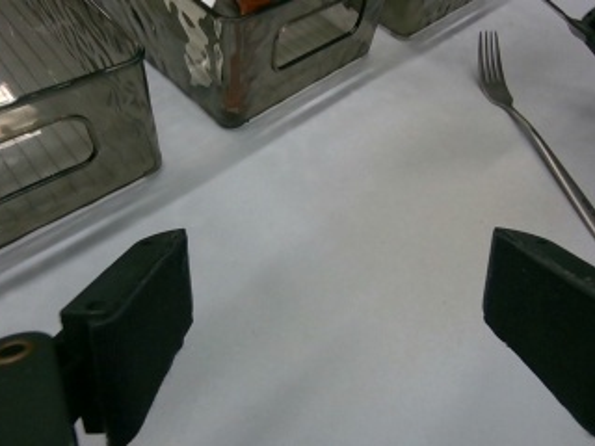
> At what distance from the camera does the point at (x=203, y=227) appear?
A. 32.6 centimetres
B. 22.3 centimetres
B.
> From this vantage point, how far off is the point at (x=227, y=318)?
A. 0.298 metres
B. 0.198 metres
B.
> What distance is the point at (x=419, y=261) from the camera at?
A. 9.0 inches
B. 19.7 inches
A.
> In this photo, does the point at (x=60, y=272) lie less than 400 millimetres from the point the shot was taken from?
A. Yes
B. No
A.
